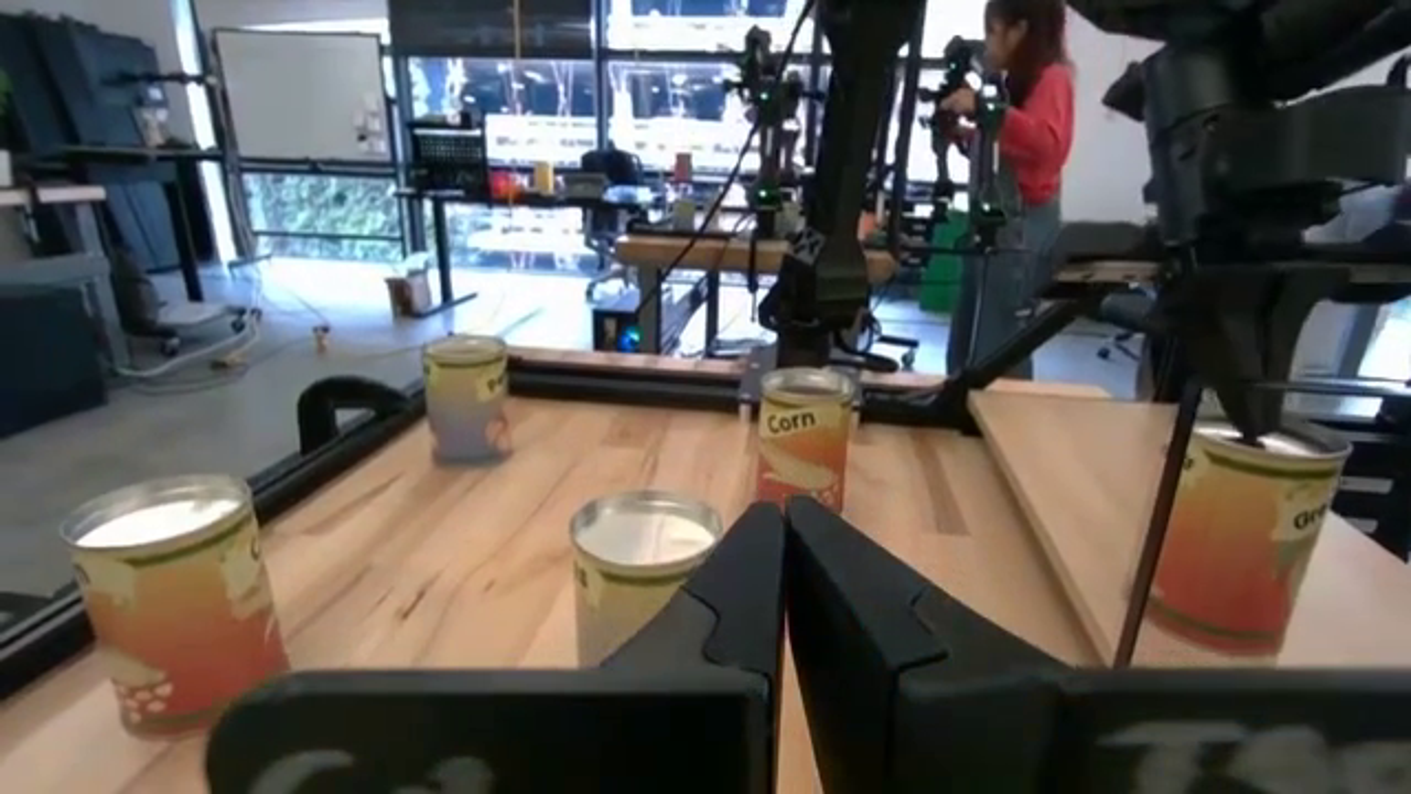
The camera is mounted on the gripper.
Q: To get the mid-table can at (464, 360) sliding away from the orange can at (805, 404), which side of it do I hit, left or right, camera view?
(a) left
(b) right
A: b
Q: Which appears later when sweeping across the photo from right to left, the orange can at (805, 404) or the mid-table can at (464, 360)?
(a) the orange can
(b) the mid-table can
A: b
